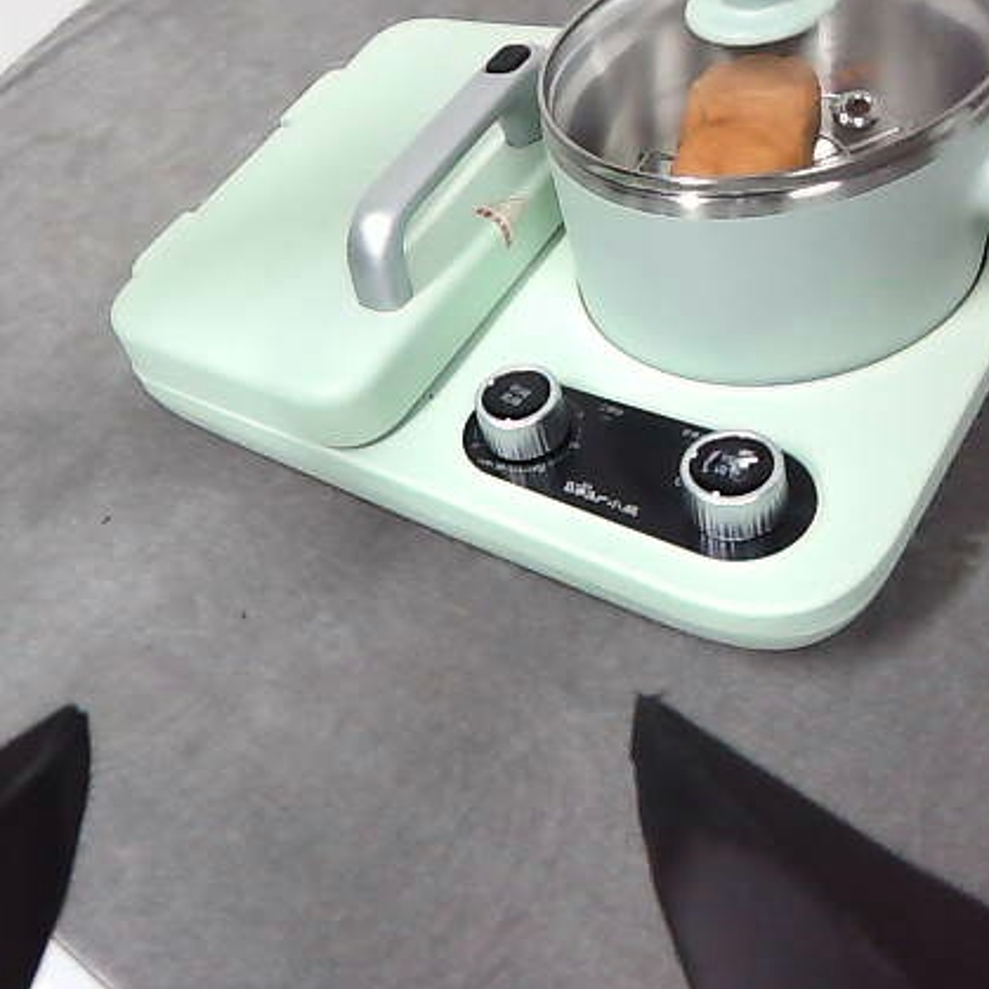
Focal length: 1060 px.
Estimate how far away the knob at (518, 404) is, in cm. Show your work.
Physical span ≈ 3.5 cm
Edge pixels: (507, 372), (537, 456)
Span in the image = √((537 - 507)² + (456 - 372)²) = 89 px
Depth = focal length × physical span / span in the image = 1060 × 3.5 / 89 = 41.7 cm
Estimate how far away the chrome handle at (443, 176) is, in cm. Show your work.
Physical span ≈ 13.0 cm
Edge pixels: (354, 288), (543, 52)
Span in the image = √((543 - 354)² + (288 - 52)²) = 302 px
Depth = focal length × physical span / span in the image = 1060 × 13.0 / 302 = 45.6 cm
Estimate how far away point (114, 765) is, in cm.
44.5
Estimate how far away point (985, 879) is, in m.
0.321
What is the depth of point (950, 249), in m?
0.357
